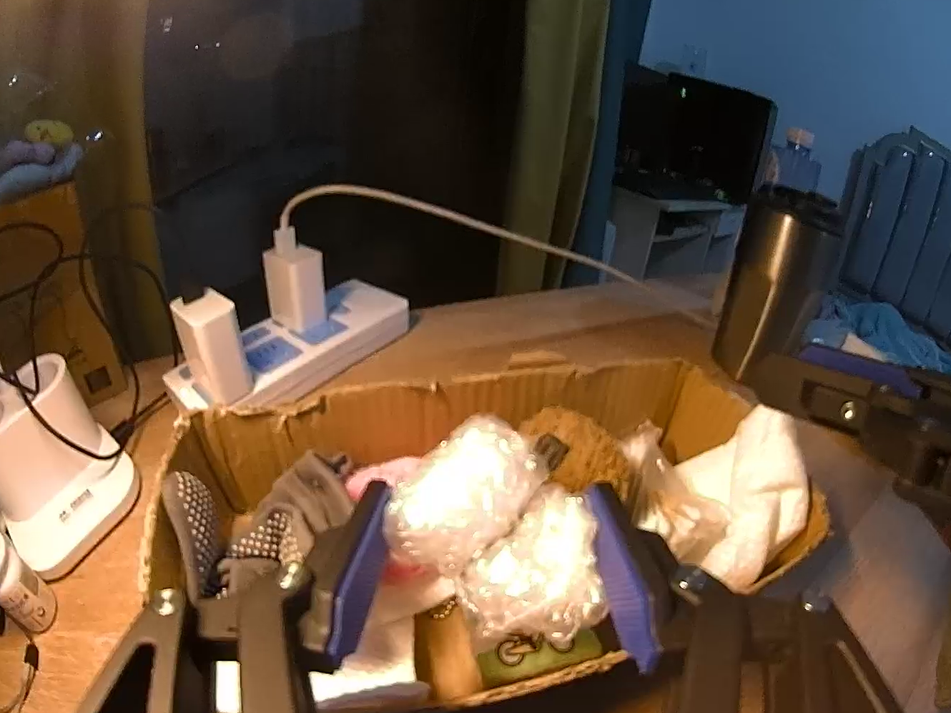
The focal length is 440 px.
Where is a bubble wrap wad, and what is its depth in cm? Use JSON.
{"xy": [490, 530], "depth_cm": 11.3}
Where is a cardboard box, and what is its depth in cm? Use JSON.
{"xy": [373, 413], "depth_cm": 18.7}
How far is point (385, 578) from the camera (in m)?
0.163
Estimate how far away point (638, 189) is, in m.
1.015
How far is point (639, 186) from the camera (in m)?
1.053
